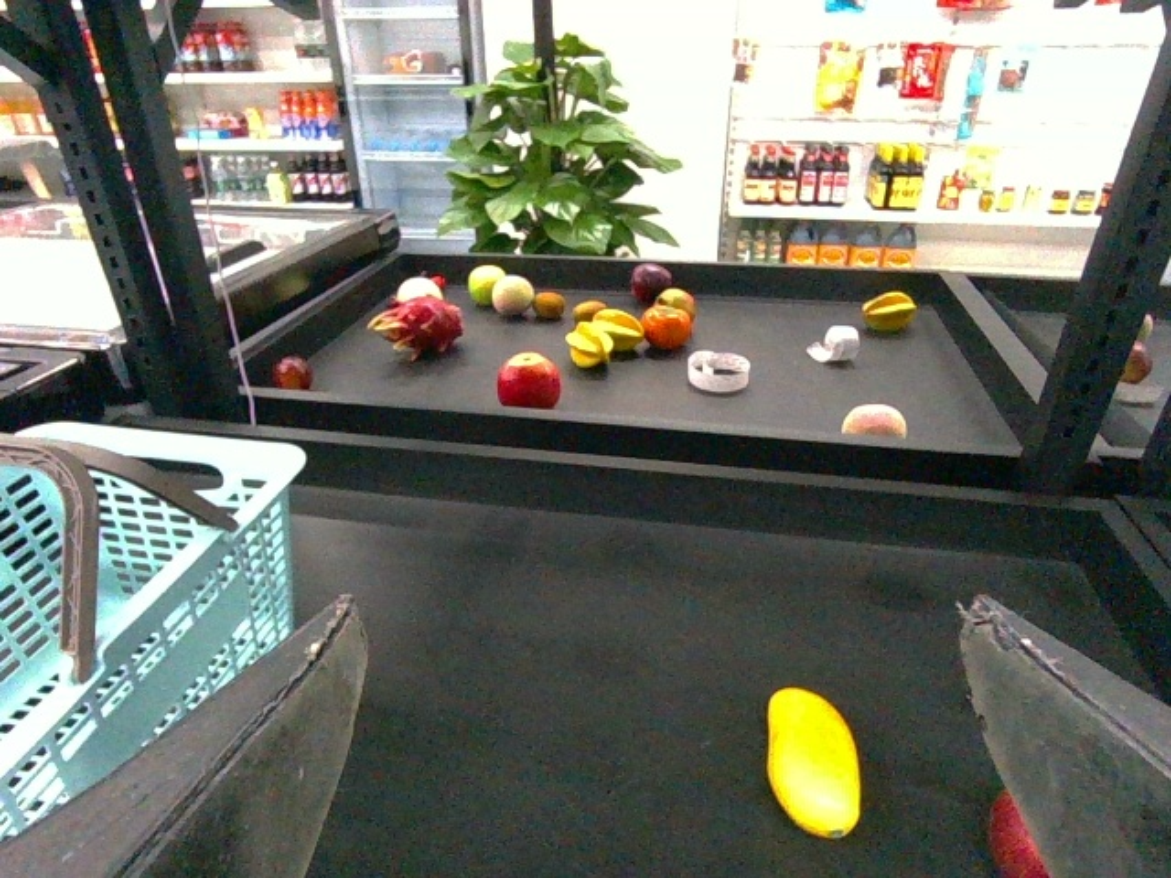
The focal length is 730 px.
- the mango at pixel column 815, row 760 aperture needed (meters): 0.065
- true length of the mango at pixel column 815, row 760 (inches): 4.2
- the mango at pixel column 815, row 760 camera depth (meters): 0.515
